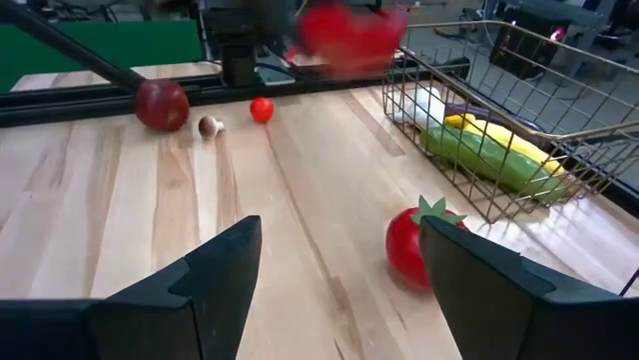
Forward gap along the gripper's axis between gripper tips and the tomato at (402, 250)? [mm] It's 117 mm.
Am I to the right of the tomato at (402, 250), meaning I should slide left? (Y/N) N
